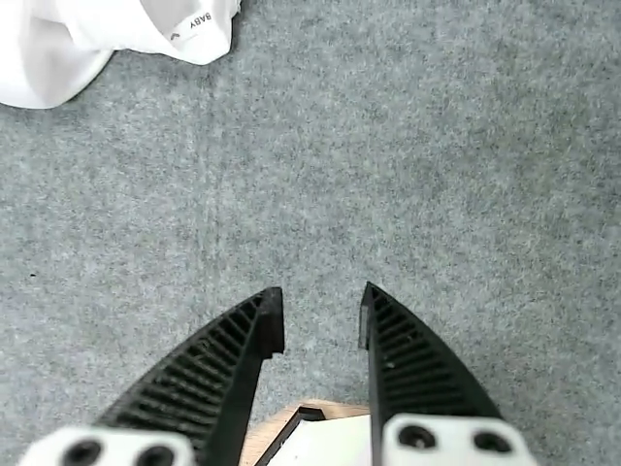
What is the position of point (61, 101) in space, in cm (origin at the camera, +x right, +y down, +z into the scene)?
(-13.2, -7.1, 24.7)

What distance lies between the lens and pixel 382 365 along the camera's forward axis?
0.312ft

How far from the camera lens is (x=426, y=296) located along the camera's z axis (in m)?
0.25

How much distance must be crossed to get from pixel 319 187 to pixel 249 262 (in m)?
0.06

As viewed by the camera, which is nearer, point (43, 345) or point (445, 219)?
point (445, 219)

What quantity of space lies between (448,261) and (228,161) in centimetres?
13.7

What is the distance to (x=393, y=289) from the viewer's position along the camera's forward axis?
0.25m

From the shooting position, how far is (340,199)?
0.25 meters

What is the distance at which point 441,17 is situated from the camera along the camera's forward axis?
235 millimetres

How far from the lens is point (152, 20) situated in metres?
0.23

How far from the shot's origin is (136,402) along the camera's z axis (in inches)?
3.33

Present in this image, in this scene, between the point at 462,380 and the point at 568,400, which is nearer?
the point at 462,380

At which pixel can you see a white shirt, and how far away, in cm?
(108, 40), 22.3 cm

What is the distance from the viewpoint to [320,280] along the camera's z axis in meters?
0.26

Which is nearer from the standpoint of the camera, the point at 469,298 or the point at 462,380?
the point at 462,380

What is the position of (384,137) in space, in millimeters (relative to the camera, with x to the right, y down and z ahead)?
(47, -50, 245)

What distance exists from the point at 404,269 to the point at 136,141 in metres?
0.17

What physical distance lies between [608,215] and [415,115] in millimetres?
117
